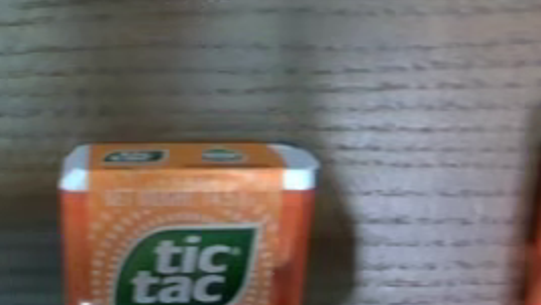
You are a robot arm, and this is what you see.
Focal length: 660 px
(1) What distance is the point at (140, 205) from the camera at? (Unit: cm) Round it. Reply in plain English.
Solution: In camera coordinates, the point at (140, 205) has a depth of 9 centimeters.
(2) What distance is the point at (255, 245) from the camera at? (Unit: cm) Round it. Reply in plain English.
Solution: In camera coordinates, the point at (255, 245) has a depth of 10 centimeters.
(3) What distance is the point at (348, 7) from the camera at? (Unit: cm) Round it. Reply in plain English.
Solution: In camera coordinates, the point at (348, 7) has a depth of 11 centimeters.
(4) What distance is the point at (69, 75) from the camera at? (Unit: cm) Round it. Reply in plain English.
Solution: In camera coordinates, the point at (69, 75) has a depth of 10 centimeters.
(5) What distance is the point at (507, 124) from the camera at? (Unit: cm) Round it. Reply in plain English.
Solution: In camera coordinates, the point at (507, 124) has a depth of 12 centimeters.
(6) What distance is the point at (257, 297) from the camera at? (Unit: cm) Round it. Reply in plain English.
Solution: In camera coordinates, the point at (257, 297) has a depth of 10 centimeters.
